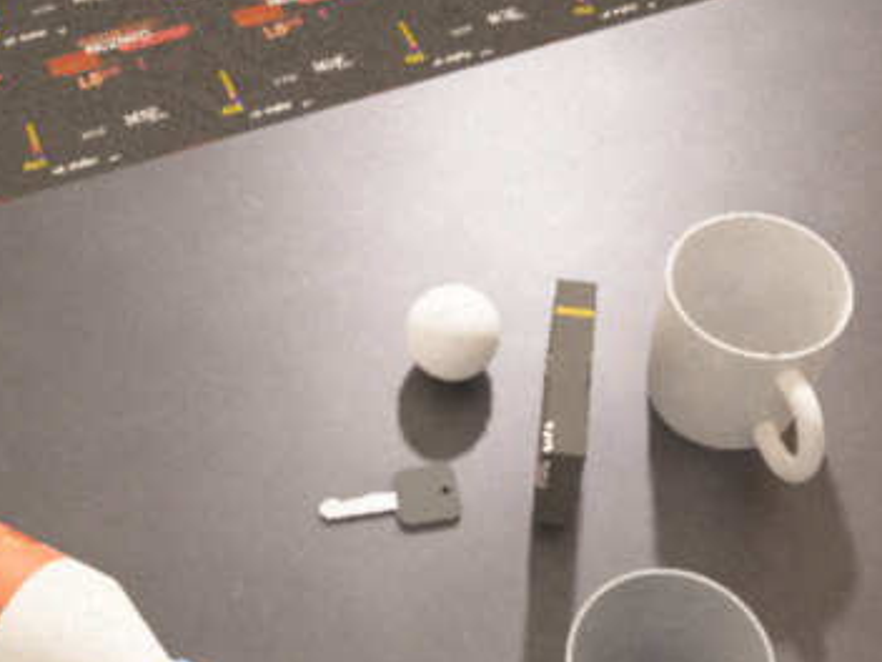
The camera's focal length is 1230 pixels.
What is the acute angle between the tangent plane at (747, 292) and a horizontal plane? 87 degrees.
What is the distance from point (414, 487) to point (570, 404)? 8.4 centimeters.
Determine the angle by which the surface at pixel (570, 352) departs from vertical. 90 degrees.
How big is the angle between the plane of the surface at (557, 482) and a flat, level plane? 90 degrees.
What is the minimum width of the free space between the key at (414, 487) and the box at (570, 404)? 3.0 centimeters.
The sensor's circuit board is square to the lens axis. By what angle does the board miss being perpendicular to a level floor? 53 degrees.
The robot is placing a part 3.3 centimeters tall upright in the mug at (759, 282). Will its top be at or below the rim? Yes.
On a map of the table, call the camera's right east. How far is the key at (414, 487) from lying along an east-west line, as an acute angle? 10 degrees.
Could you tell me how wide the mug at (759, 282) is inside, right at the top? 7.5 centimeters.
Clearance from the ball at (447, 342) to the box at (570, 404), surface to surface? 2.2 centimeters.
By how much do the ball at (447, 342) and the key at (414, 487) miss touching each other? 4.0 centimeters.
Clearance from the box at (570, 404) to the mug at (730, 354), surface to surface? 2.7 centimeters.
